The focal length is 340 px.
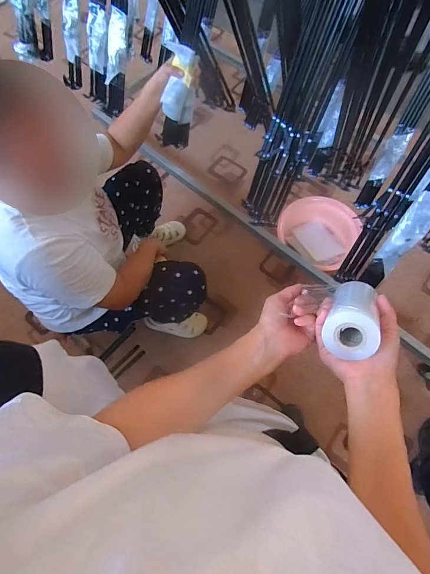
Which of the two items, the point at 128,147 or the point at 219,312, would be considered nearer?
the point at 128,147

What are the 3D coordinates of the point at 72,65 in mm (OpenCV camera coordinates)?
(-442, -690, 1043)

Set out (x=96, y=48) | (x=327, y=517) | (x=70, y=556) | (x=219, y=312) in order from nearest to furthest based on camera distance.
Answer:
(x=70, y=556) < (x=327, y=517) < (x=96, y=48) < (x=219, y=312)

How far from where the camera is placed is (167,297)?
1.000 m

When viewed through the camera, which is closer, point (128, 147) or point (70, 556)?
point (70, 556)

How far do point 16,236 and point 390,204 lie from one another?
2.516 feet

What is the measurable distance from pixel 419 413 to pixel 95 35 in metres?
1.671

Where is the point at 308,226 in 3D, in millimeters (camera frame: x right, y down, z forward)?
(438, -286, 1575)

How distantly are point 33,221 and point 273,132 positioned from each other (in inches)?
22.36

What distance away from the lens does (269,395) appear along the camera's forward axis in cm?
128.6

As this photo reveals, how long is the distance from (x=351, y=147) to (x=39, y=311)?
1.028 meters

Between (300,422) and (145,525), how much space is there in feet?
3.765

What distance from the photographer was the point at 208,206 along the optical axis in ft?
5.322

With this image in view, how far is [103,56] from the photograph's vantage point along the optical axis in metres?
0.966

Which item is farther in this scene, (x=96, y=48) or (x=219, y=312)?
(x=219, y=312)

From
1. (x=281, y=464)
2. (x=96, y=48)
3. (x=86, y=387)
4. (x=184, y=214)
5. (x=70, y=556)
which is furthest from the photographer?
(x=184, y=214)

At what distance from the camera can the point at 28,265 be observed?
2.346 feet

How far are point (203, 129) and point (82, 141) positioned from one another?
1.197 metres

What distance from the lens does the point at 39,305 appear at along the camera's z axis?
0.963 metres

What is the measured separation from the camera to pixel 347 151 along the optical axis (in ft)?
3.234

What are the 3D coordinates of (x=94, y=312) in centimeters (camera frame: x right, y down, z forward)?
(-36.3, 7.7, 101.2)

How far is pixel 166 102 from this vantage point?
3.009 feet

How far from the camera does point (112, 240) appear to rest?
2.984 feet
